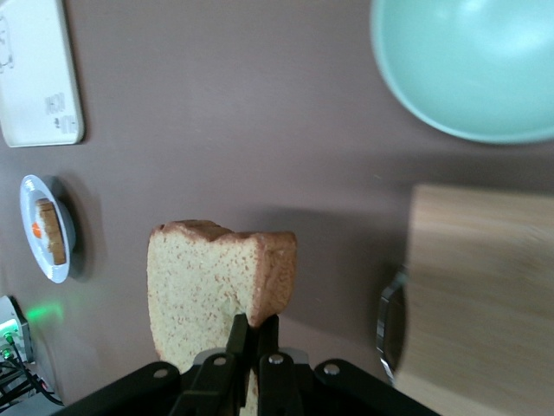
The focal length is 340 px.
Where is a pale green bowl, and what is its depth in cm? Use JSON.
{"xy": [468, 64], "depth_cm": 19.5}
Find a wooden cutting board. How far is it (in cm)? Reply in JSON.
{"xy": [478, 357], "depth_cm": 22.7}
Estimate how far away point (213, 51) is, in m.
0.330
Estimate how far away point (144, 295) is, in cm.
52.2
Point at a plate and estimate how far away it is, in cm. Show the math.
Position in the image: (33, 190)
Edge pixels: (34, 175), (64, 280)
Size in the image = √((64 − 34)² + (280 − 175)²) = 109 px
Physical size ≈ 20.5 cm
Depth = focal length × physical size ÷ size in the image = 340 × 20.5 ÷ 109 = 63.9 cm
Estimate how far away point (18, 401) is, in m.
1.053
